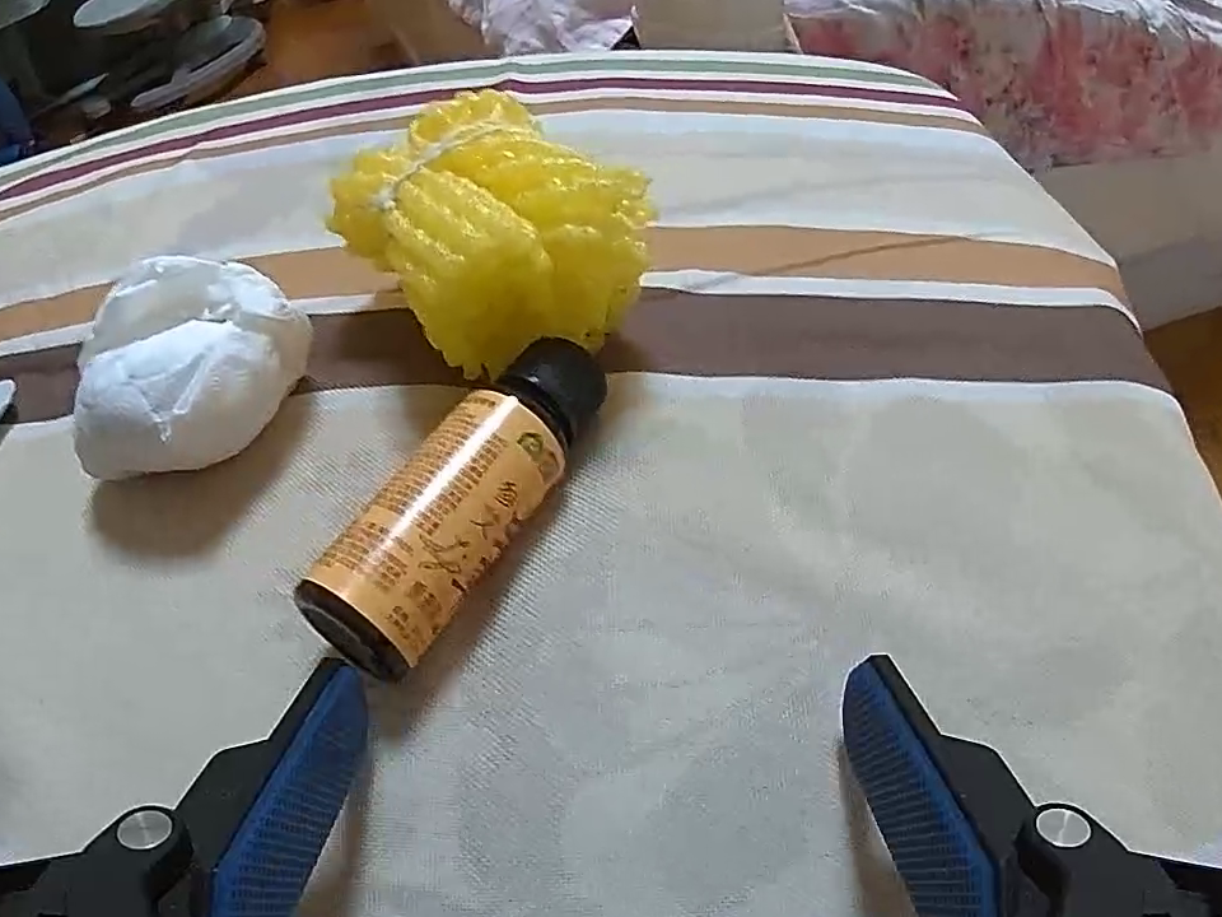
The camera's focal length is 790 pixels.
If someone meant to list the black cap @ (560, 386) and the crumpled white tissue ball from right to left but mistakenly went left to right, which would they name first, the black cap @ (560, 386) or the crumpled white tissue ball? the crumpled white tissue ball
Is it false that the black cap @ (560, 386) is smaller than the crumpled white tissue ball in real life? no
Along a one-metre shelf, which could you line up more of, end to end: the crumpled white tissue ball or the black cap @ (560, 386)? the black cap
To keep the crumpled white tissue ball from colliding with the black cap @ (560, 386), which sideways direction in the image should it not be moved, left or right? right
